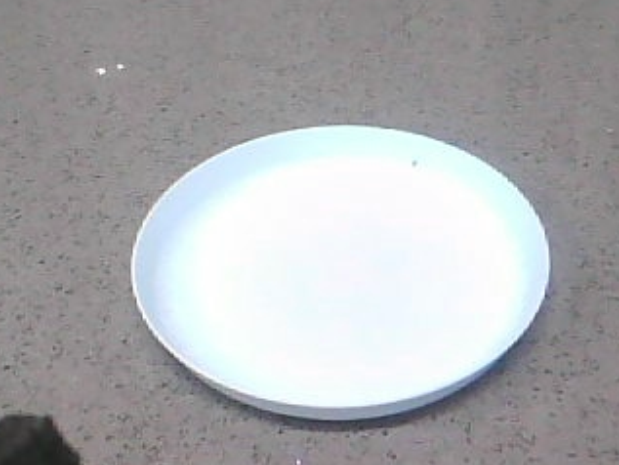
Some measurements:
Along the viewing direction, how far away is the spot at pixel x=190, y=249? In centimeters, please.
About 44.8cm from the camera.
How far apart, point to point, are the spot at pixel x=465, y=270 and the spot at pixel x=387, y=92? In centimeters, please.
Estimated: 15.6cm.
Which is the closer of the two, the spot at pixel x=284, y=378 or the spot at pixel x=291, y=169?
That's the spot at pixel x=284, y=378.
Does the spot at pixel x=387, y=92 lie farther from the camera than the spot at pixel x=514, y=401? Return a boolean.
true
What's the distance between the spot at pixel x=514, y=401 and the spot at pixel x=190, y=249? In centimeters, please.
Best guess: 16.5cm.
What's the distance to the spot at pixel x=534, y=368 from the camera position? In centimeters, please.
It's 39.2cm away.
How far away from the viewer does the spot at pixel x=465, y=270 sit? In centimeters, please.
Close to 43.4cm.
